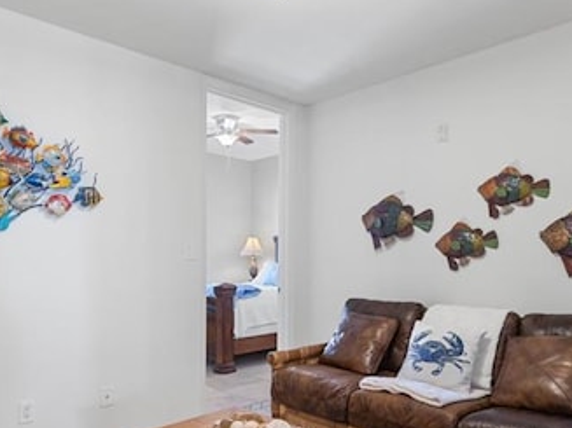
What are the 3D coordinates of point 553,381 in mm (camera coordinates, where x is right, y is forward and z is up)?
(1186, 2031, -745)

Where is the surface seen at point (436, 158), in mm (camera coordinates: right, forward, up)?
(1035, 3334, 369)

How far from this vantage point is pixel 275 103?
4.10m

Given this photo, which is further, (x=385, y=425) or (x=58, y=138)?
(x=58, y=138)

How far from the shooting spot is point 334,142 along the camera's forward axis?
4.07 metres

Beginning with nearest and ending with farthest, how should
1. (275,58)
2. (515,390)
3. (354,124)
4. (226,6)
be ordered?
(515,390) < (226,6) < (275,58) < (354,124)

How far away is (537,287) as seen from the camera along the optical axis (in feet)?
8.93

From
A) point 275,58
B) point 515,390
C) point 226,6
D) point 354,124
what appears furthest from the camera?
point 354,124

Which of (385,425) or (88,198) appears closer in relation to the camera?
(385,425)

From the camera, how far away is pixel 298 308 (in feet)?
13.4

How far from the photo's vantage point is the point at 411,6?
8.63ft

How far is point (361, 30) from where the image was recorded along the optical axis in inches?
114

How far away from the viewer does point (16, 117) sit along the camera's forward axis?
2.71 meters

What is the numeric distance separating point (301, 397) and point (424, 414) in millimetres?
788

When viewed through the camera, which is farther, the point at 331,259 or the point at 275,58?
the point at 331,259

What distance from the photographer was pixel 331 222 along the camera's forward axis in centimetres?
401

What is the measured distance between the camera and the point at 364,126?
12.6 feet

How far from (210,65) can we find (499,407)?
2.76m

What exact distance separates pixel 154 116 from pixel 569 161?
253 centimetres

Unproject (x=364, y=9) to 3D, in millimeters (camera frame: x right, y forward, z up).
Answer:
(421, 2664, 1060)

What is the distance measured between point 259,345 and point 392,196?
8.29ft

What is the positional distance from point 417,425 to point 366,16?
2.14 m

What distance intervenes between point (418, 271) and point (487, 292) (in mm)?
519
